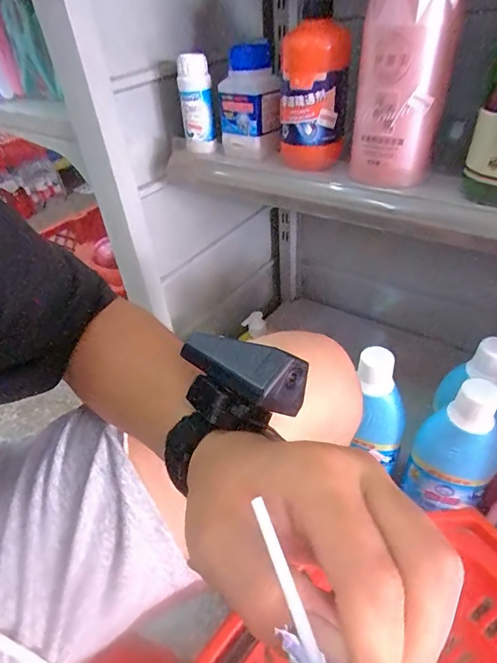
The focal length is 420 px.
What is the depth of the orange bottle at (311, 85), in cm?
44.3
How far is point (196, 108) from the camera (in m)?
0.508
